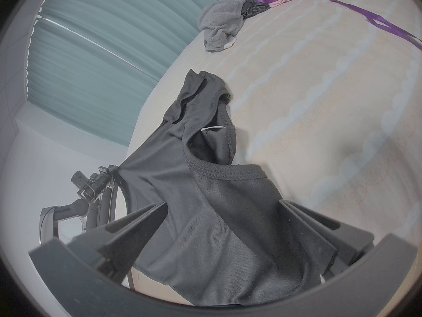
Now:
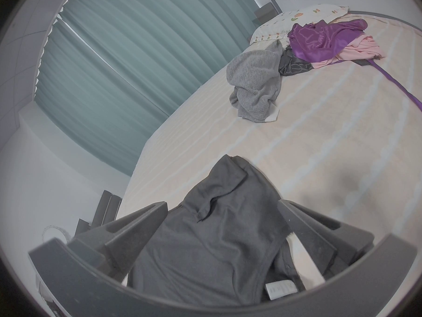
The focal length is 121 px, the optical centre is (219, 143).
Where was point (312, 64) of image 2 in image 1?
[269, 4]
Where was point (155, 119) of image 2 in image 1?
[147, 87]
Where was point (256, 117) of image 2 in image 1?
[216, 45]
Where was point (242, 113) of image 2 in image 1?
[207, 47]
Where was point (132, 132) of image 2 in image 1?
[127, 103]
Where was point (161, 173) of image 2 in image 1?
[153, 117]
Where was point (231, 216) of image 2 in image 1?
[193, 107]
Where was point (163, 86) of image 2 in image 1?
[151, 52]
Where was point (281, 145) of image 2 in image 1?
[231, 57]
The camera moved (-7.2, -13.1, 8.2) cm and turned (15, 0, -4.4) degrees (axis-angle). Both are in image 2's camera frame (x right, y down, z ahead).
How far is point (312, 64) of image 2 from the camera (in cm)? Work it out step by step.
In image 1: (269, 4)
Lens distortion: too large to triangulate
Estimated depth: about 24.7 cm
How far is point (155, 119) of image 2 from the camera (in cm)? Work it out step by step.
In image 1: (147, 87)
Lens distortion: too large to triangulate
Estimated depth: about 148.5 cm
